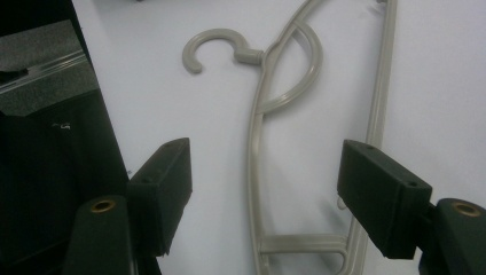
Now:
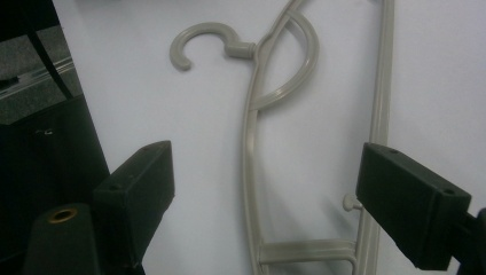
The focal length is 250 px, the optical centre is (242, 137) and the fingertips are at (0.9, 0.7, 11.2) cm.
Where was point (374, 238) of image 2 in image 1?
[363, 235]
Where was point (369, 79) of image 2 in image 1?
[369, 86]
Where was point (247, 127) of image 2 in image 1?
[253, 129]
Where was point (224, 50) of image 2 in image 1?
[233, 56]
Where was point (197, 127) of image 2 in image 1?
[207, 128]
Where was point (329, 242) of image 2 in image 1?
[323, 236]
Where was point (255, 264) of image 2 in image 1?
[256, 253]
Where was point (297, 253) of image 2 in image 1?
[294, 245]
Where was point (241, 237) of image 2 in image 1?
[244, 230]
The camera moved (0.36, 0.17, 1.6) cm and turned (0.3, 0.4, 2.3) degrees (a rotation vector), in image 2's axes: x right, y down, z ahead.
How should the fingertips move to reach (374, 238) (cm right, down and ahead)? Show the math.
In image 1: (363, 235)
Lens distortion: small
With the camera's turn undone = (363, 235) rotated by (-0.3, -0.4, -2.3) degrees = (365, 231)
Parallax in x = 365 - 374 = -9 px, too small to triangulate
Estimated depth ≈ 13.6 cm
Right of the camera = (x - centre x) × depth / focal length = (374 - 242) × 13.6 / 250 = 7.2 cm
Down from the camera = (y - centre y) × depth / focal length = (238 - 137) × 13.6 / 250 = 5.5 cm
Offset = (right, down, depth) - fingertips = (7.2, 5.5, 13.6) - (0.9, 0.7, 11.2) = (6.3, 4.8, 2.4) cm
If I closed now, would that point be between the fingertips? no
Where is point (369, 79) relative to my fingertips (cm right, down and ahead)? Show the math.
In image 1: (369, 86)
Lens distortion: small
With the camera's turn undone = (369, 86) rotated by (-0.3, -0.4, -2.3) degrees = (365, 83)
Parallax in x = 365 - 369 = -4 px, too small to triangulate
Estimated depth ≈ 20.9 cm
Right of the camera = (x - centre x) × depth / focal length = (369 - 242) × 20.9 / 250 = 10.6 cm
Down from the camera = (y - centre y) × depth / focal length = (79 - 137) × 20.9 / 250 = -4.8 cm
Offset = (right, down, depth) - fingertips = (10.6, -4.8, 20.9) - (0.9, 0.7, 11.2) = (9.7, -5.5, 9.7) cm
If I closed now, would that point be between the fingertips? no
